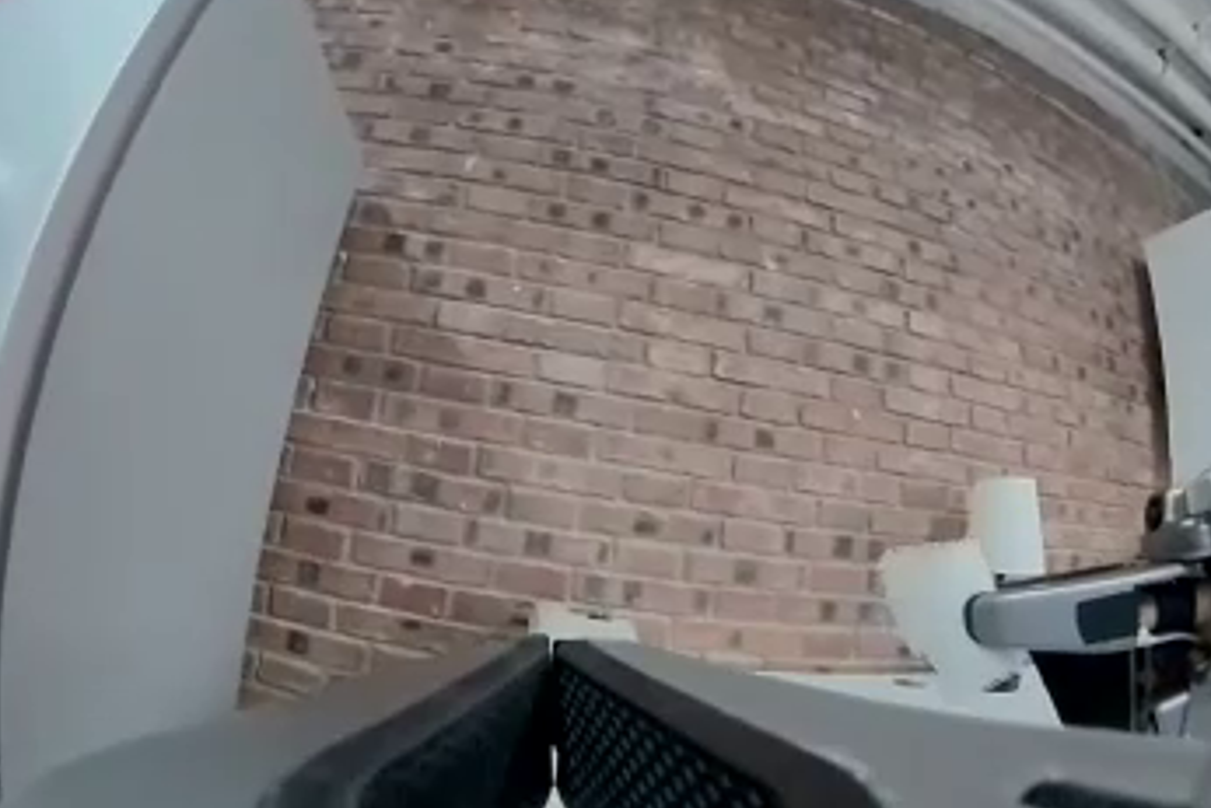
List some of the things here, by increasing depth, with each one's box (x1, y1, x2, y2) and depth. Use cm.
- white paper roll: [882, 539, 1018, 696]; 21.3 cm
- white paper roll: [970, 476, 1046, 577]; 73.6 cm

